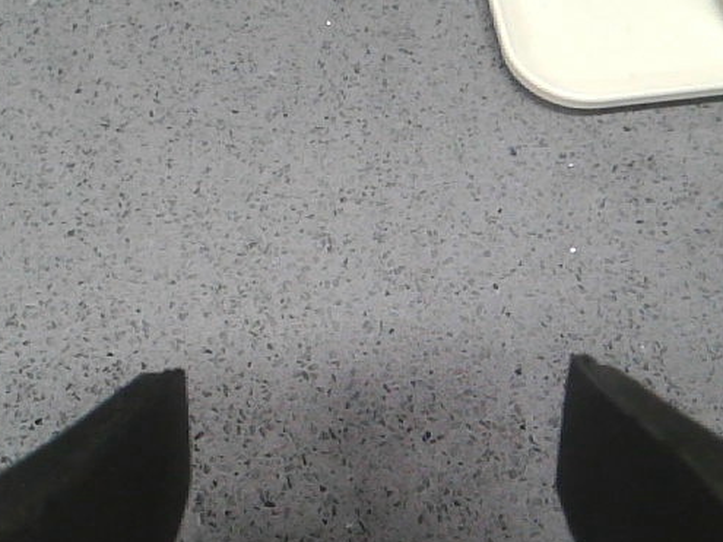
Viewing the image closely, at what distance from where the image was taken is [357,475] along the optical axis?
239 mm

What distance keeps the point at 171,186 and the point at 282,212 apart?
4.4cm

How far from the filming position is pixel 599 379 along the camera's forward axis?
105 mm

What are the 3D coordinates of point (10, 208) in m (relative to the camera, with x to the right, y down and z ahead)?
(-0.131, -0.024, 0.272)

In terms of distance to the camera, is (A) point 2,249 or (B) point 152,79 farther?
(B) point 152,79

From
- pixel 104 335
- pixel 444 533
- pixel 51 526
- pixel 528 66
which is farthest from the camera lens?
pixel 528 66

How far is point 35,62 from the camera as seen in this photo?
298mm

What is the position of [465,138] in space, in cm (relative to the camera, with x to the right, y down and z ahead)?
(4.2, -5.4, 28.9)

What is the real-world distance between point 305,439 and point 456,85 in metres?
0.157

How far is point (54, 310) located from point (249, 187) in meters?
0.082

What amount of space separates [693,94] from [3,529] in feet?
0.976

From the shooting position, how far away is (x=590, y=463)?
10.3cm

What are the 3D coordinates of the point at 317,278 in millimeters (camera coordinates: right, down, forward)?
(-16, 3, 265)

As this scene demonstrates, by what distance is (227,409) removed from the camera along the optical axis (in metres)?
0.246

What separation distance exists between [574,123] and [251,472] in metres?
0.186

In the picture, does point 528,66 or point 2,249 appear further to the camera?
point 528,66

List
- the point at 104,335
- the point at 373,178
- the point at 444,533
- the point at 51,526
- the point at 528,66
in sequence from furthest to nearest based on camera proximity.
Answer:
the point at 528,66 > the point at 373,178 > the point at 104,335 > the point at 444,533 > the point at 51,526

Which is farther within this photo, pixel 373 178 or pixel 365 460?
pixel 373 178

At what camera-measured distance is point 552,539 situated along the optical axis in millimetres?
232

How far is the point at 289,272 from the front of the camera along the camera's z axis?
265 millimetres

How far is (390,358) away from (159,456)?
0.509 feet

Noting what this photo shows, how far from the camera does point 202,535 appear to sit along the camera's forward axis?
231mm

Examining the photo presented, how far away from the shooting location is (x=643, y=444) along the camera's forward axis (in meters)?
0.090
